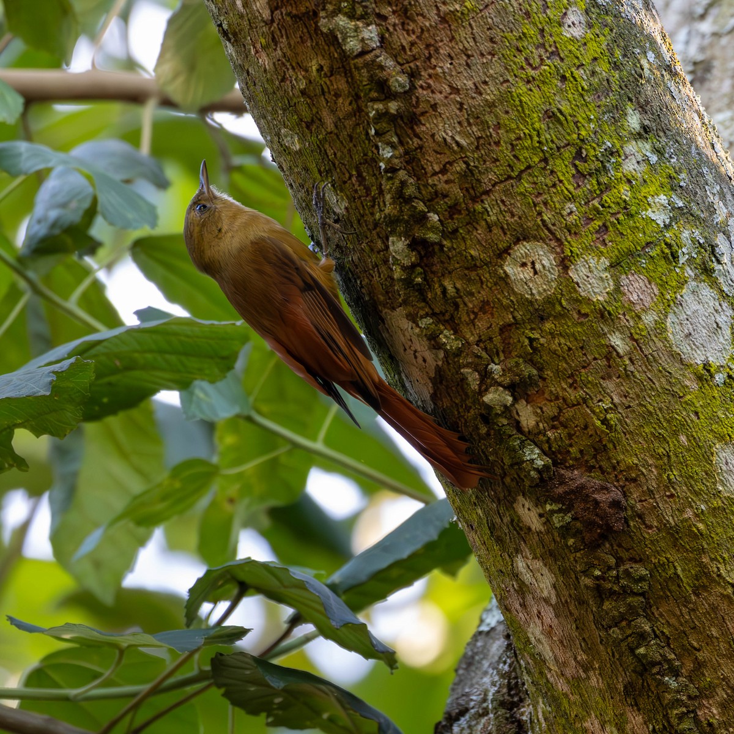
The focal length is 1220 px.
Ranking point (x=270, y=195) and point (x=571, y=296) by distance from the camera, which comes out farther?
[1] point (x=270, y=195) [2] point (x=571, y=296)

[1] point (x=270, y=195)

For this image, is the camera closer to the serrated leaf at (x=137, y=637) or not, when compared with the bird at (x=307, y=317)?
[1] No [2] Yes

[2] Yes

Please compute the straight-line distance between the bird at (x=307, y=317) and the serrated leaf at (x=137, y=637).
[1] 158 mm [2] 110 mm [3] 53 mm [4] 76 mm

[1] 158 mm

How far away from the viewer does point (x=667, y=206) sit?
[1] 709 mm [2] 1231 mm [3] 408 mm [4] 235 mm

[3] 408 mm

